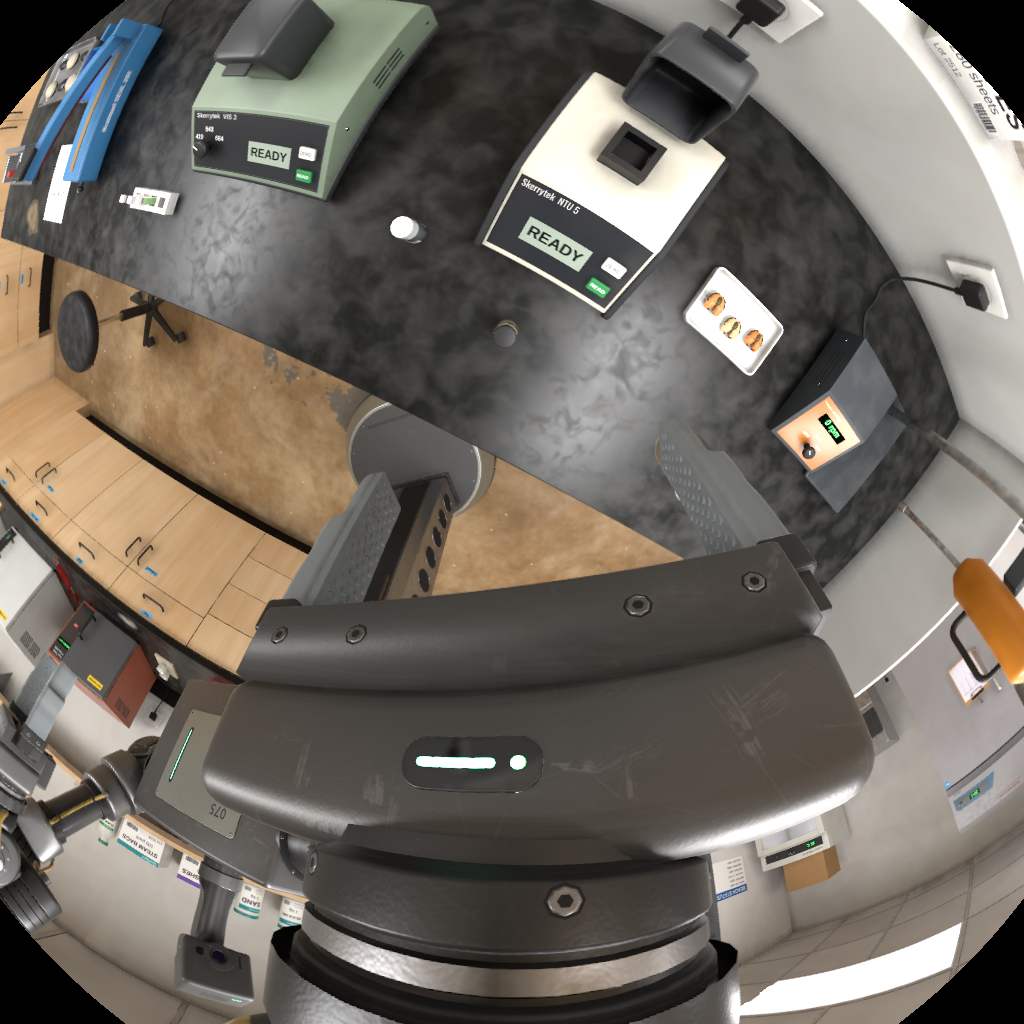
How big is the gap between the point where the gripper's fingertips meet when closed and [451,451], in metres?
1.13

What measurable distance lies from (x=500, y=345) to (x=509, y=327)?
22 millimetres

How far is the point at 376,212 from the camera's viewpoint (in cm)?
34.5

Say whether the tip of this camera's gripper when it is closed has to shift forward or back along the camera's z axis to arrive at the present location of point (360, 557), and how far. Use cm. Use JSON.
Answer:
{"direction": "back", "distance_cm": 2.7}

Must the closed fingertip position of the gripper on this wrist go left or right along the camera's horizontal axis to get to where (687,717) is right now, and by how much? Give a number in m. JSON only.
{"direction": "right", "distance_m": 0.019}

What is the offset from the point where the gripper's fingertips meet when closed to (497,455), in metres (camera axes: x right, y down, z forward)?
(-0.024, -0.060, 0.378)

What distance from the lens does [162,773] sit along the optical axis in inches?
12.11

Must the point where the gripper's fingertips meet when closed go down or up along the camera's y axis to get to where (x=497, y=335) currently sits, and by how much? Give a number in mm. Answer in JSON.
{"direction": "up", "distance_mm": 168}

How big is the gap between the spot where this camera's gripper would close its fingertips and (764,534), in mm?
96

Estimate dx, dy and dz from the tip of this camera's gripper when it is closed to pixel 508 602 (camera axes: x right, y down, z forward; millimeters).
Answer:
(-4, 34, -86)

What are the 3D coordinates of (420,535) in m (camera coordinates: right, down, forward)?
(-0.248, 0.064, 1.027)

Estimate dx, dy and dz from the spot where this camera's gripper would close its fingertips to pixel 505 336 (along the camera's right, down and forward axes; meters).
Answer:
(-0.010, -0.167, 0.229)

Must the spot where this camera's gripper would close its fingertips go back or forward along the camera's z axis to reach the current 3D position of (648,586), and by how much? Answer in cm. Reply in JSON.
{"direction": "back", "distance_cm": 9.1}

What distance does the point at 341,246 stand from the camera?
0.37m

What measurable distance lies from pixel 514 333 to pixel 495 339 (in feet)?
0.07

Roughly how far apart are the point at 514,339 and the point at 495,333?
0.02 meters

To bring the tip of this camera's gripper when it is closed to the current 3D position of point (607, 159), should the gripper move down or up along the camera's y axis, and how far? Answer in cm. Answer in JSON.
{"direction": "up", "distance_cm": 30.6}

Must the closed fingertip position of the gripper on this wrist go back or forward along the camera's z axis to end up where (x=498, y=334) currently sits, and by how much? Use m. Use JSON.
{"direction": "forward", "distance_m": 0.228}

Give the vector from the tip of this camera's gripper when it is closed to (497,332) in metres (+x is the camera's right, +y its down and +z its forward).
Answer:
(-0.019, -0.171, 0.226)

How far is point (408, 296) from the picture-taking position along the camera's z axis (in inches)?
16.11
